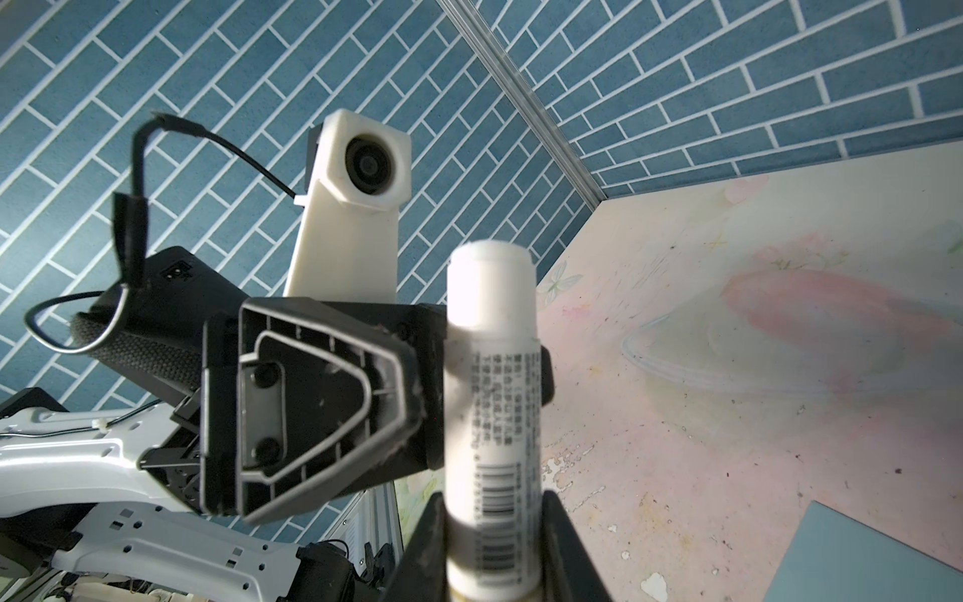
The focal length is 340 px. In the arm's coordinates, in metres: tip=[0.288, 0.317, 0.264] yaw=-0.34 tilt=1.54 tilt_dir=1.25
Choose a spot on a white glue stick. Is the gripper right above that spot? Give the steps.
White glue stick: pixel (489, 437)
Where the gripper would land: (486, 509)
Gap right in the image ≈ 0.026 m
Gap up in the image ≈ -0.010 m (measured in the arm's xy plane; from this camera angle, the point appears above the landing spot)
Image right, in the arm's axes = (cos(yaw), sin(yaw)) = (cos(-0.34), sin(-0.34)) = (0.943, -0.333)
Image up, in the arm's axes = (-sin(yaw), cos(yaw)) = (0.333, 0.943)
Move = gap right × image right + gap up × image up = 0.026 × (0.943, -0.333) + (-0.010) × (0.333, 0.943) = (0.021, -0.018) m
Goal = tip + move = (0.288, 0.317) + (0.021, -0.018) = (0.309, 0.299) m
Length of the move = √(0.021² + (-0.018)²) = 0.028 m
Lined up (within 0.02 m)? 0.028 ≥ 0.02, so no
